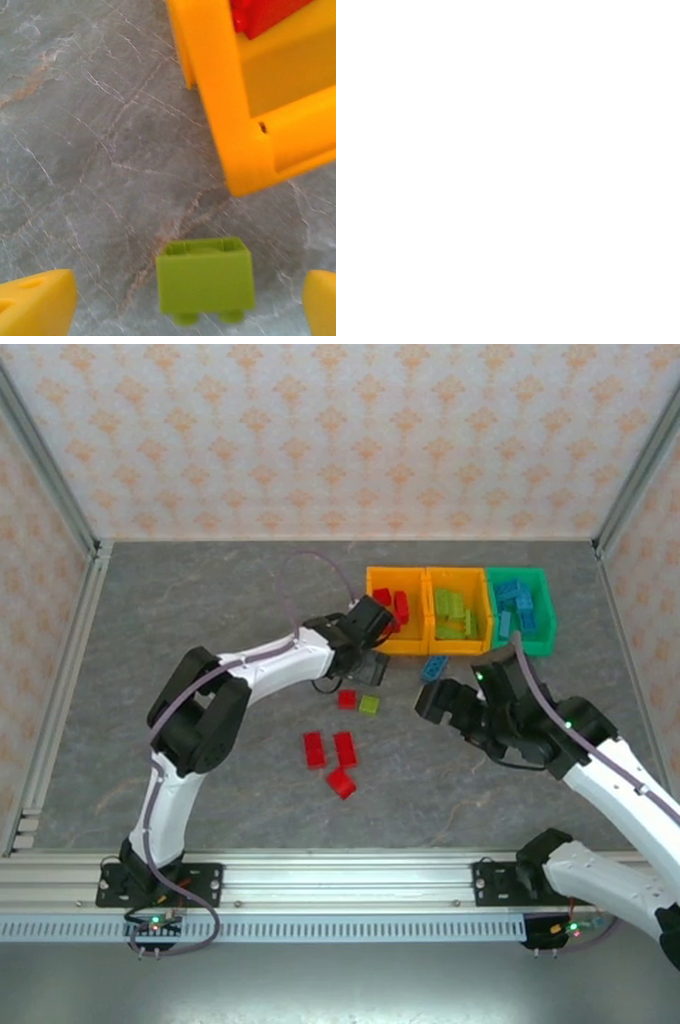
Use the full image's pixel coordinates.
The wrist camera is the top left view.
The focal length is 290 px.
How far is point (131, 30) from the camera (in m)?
0.13
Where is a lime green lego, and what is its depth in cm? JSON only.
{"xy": [204, 277], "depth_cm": 9.5}
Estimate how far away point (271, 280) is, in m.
0.12
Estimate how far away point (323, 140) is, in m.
0.09
